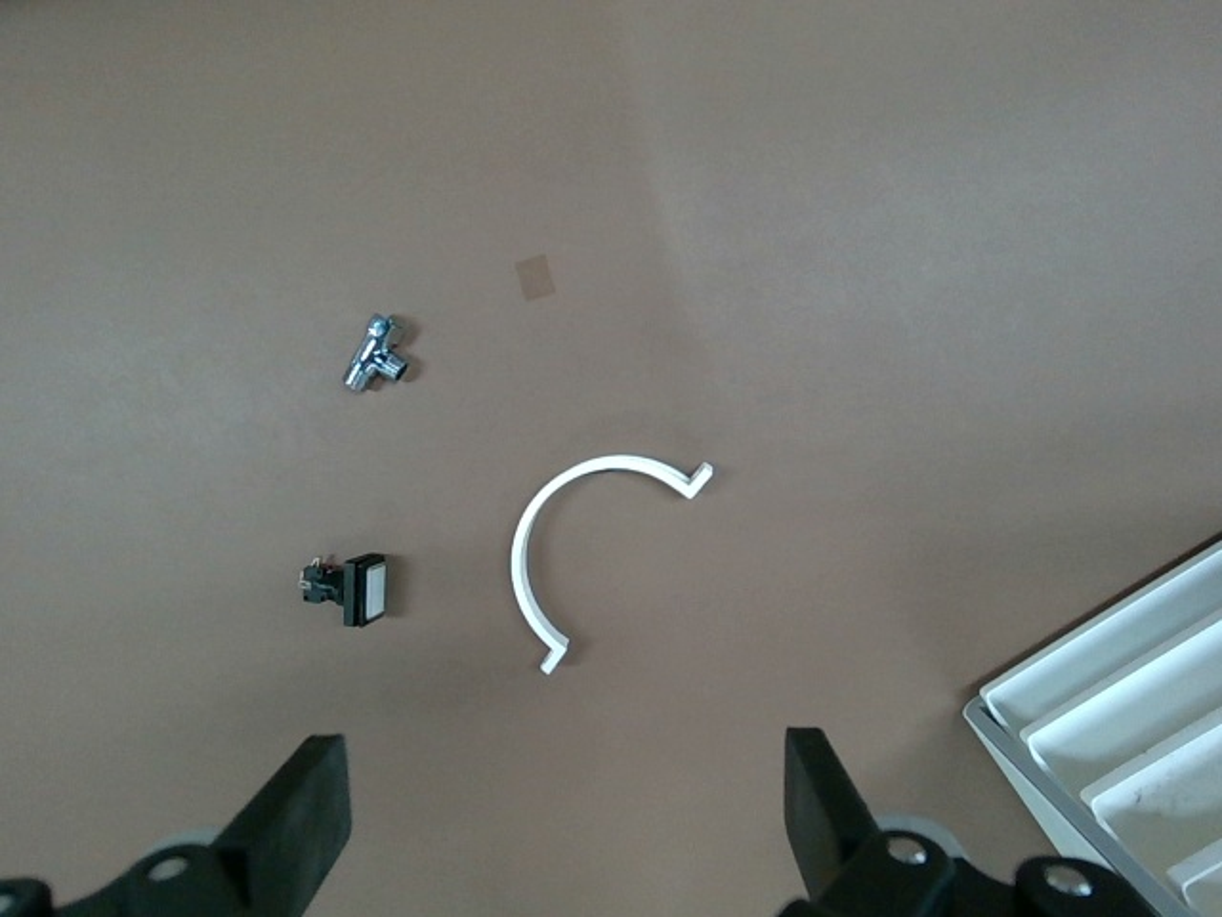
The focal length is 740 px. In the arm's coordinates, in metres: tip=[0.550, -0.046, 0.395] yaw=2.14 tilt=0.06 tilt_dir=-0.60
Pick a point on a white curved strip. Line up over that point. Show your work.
White curved strip: pixel (655, 469)
Where the gripper would land: (631, 490)
Error right in the picture ≈ 0.019 m
Error up in the picture ≈ 0.019 m
Picture right, in the arm's axes = (cos(yaw), sin(yaw)) = (cos(2.14), sin(2.14)) = (-0.539, 0.842)
Picture up, in the arm's axes = (-sin(yaw), cos(yaw)) = (-0.842, -0.539)
Move = error right × picture right + error up × picture up = 0.019 × (-0.539, 0.842) + 0.019 × (-0.842, -0.539) = (-0.026, 0.006) m
Goal = tip + move = (0.550, -0.046) + (-0.026, 0.006) = (0.524, -0.040) m
Distance to move = √((-0.026)² + 0.006²) = 0.027 m
Lined up to begin with (within 0.02 m)? 0.027 ≥ 0.02, so no
